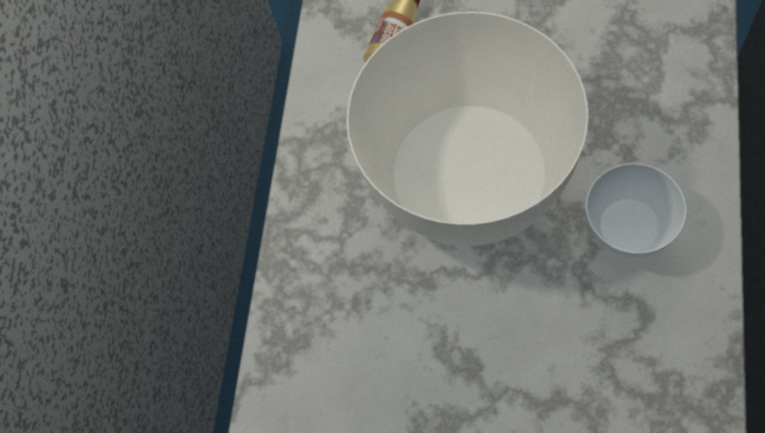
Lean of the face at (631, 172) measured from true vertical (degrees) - 13°
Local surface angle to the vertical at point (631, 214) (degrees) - 90°
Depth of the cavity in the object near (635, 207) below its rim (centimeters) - 5.1 centimetres
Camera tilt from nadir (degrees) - 23°
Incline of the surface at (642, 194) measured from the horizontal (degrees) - 56°
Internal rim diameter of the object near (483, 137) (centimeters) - 24.7 centimetres
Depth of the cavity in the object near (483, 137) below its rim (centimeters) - 14.5 centimetres
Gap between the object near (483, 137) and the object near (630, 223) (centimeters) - 2.8 centimetres
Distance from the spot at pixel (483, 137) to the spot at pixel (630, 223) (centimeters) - 19.8 centimetres
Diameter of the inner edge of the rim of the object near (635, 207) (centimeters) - 10.3 centimetres
